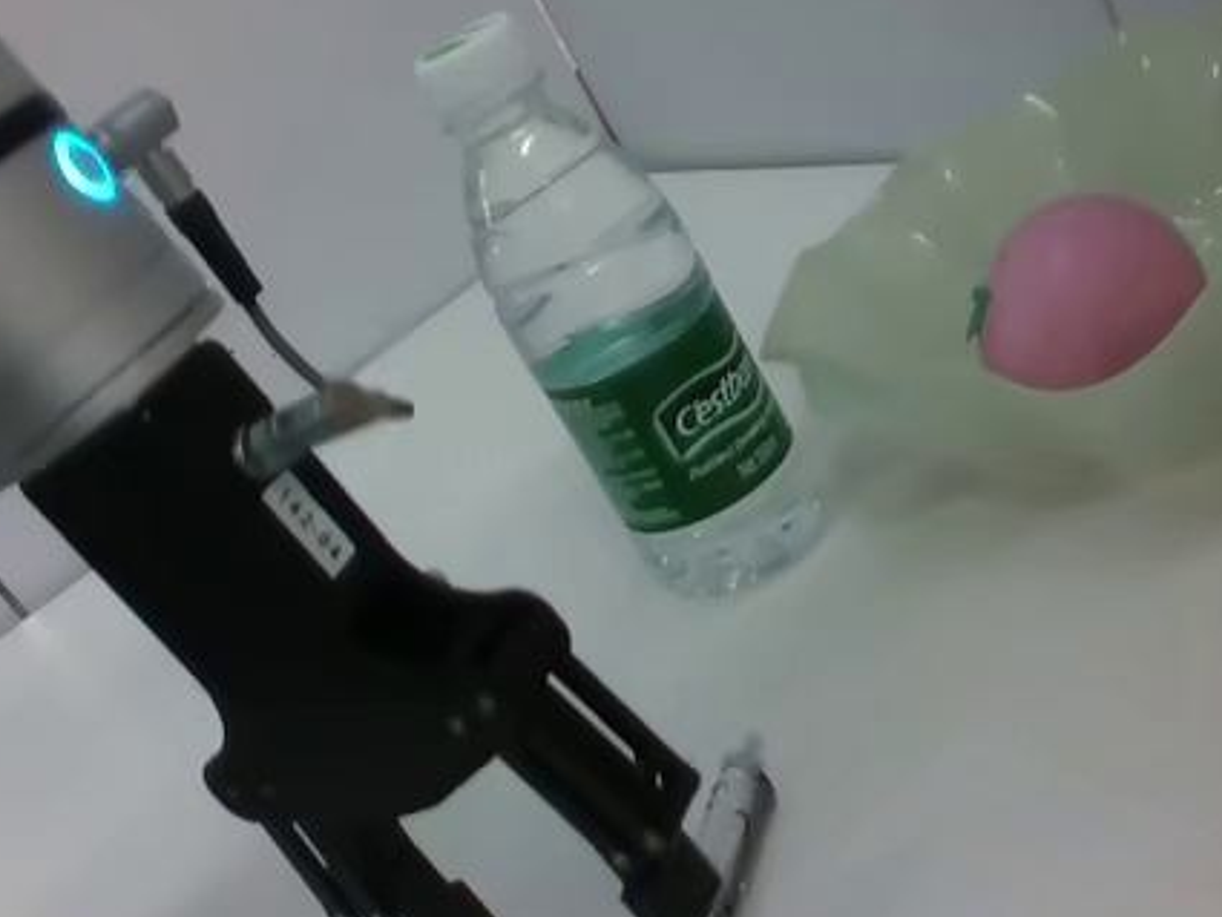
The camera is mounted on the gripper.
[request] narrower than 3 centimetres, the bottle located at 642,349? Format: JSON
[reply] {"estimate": false}
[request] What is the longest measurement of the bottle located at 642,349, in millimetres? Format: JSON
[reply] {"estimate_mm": 180}
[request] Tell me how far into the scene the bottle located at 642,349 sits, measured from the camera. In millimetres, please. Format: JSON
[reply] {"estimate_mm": 487}
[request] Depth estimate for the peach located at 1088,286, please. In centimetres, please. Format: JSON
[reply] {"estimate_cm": 47}
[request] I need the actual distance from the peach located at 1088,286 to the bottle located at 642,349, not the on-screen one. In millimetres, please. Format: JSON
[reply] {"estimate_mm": 121}
